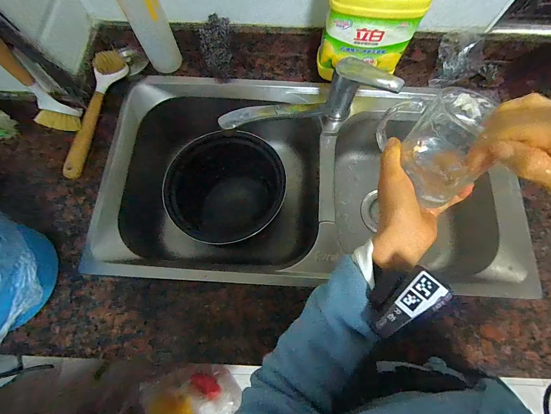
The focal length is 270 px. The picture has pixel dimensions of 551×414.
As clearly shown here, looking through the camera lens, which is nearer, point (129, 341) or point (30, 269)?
point (30, 269)

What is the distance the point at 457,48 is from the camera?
502 mm

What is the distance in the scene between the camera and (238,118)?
1.266 feet

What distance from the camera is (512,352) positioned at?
1.332ft

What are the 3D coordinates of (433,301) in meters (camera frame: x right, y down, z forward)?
(0.129, 0.077, 0.219)

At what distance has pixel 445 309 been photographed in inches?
16.83

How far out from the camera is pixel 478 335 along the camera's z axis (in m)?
0.41

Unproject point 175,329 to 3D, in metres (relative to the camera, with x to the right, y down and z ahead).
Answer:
(-0.157, 0.193, 0.422)

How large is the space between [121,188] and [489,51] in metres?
0.78

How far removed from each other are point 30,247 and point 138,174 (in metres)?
0.20

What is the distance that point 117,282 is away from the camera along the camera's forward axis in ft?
1.43

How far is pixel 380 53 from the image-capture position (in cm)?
45.8

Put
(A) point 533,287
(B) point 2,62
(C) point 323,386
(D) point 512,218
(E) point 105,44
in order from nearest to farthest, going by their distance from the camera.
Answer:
(C) point 323,386
(B) point 2,62
(A) point 533,287
(D) point 512,218
(E) point 105,44

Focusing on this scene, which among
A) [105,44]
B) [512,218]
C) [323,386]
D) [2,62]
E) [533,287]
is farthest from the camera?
[105,44]

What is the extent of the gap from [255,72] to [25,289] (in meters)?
0.52

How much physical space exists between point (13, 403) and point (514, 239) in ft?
3.30

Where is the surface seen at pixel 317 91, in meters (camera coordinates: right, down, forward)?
(0.085, -0.232, 0.541)

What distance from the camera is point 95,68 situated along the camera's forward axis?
496 mm

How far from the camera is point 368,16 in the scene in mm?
403

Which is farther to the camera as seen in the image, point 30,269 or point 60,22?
point 60,22

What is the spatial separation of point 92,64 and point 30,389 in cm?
68.9

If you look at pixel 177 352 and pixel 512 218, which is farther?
pixel 512 218

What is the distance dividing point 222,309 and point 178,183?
261mm
